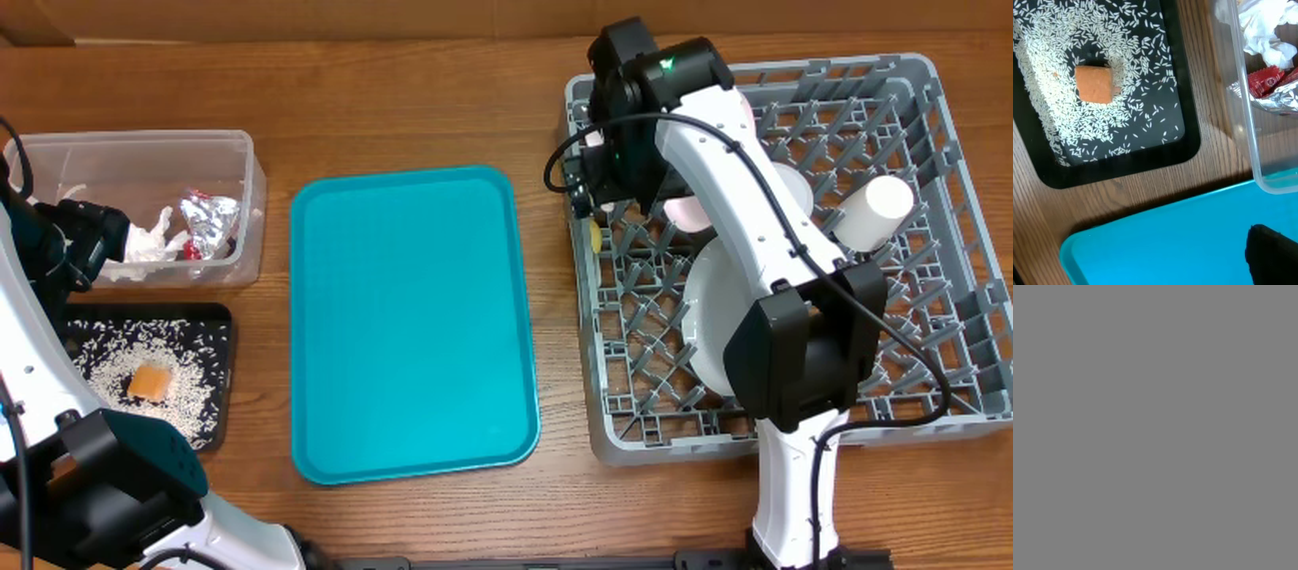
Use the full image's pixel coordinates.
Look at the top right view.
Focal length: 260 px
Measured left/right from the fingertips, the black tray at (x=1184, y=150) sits 68 millimeters to the right.
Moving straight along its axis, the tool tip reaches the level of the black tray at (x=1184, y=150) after 192 millimeters.
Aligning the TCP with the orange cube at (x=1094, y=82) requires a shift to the left.
